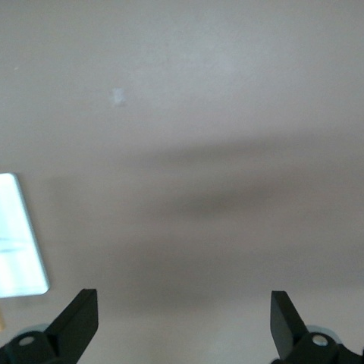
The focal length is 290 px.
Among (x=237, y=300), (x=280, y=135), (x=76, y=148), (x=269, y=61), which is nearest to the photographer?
(x=269, y=61)

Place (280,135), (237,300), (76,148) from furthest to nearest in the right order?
(237,300) → (76,148) → (280,135)

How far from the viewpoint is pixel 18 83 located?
49.1 cm

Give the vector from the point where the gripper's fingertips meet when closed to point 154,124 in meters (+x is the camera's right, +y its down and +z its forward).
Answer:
(-0.047, -0.159, 0.328)

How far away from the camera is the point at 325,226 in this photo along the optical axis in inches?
20.29

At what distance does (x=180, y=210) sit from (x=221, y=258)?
0.121 m

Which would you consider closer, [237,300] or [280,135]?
[280,135]

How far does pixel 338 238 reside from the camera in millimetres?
519

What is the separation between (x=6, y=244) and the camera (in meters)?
0.573

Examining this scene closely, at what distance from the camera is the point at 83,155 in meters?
0.515

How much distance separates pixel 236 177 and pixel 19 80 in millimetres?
385

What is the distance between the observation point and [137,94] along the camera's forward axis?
0.481m

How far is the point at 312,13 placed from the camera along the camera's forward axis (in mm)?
426

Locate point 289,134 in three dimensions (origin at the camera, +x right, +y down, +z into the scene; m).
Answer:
(0.178, -0.080, 0.476)

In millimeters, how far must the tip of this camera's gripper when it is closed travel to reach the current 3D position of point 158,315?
481

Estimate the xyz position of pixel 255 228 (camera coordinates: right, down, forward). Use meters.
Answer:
(0.134, 0.085, 0.527)

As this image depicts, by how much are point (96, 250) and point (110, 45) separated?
35.9cm

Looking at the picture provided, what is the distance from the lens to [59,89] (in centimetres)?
48.9

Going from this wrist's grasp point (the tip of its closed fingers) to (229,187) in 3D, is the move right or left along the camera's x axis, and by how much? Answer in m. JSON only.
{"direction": "right", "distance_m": 0.082}

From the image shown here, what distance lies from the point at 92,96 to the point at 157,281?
14.08 inches

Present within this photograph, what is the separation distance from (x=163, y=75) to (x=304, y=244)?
0.388 m

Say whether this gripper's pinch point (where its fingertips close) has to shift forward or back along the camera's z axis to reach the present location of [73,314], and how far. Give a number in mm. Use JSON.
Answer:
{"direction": "back", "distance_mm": 37}

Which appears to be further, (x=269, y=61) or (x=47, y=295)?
(x=47, y=295)

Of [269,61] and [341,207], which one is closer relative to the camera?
[269,61]

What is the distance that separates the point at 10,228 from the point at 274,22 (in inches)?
22.61

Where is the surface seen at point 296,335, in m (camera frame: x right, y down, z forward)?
(0.044, 0.059, 0.109)

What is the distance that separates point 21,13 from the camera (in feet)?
1.517
